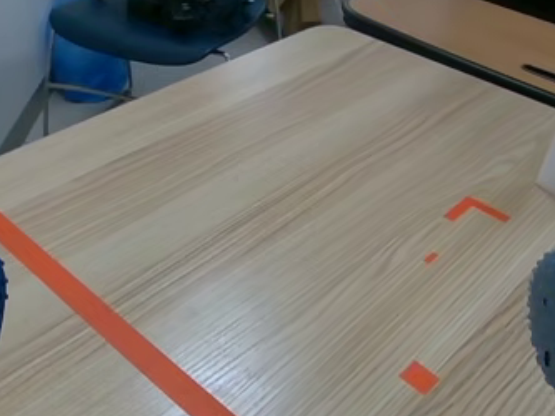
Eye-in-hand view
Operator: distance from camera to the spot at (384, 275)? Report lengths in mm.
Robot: 490 millimetres
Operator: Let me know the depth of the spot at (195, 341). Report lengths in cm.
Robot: 41.7 centimetres
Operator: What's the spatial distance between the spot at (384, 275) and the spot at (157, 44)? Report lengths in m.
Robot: 1.162 metres
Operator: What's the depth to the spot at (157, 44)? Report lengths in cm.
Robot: 151.0 centimetres
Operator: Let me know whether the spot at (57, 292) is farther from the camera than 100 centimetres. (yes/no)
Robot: no
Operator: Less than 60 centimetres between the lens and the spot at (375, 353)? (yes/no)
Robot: yes
